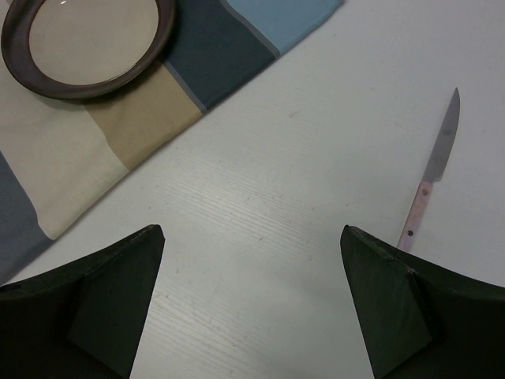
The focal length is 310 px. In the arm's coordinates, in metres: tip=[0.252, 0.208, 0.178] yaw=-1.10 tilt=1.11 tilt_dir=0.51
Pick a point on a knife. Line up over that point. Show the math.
Knife: at (433, 178)
Where the gripper would land: (266, 252)
Error right in the picture ≈ 0.177 m
Error up in the picture ≈ 0.074 m
Picture right, in the arm's axes = (cos(yaw), sin(yaw)) = (cos(-1.10), sin(-1.10)) = (0.454, -0.891)
Picture up, in the arm's axes = (-sin(yaw), cos(yaw)) = (0.891, 0.454)
Move = error right × picture right + error up × picture up = 0.177 × (0.454, -0.891) + 0.074 × (0.891, 0.454) = (0.146, -0.124) m
Target = tip + move = (0.252, 0.208) + (0.146, -0.124) = (0.398, 0.084) m
Length of the move = √(0.146² + (-0.124)²) = 0.192 m
Lined up already (within 0.02 m)? 0.192 ≥ 0.02, so no
